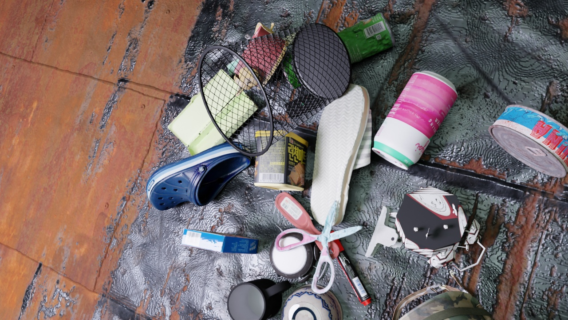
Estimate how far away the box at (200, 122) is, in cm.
91.3
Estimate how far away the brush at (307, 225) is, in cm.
79.1
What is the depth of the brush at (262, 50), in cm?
91.3
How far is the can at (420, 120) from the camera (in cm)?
73.6
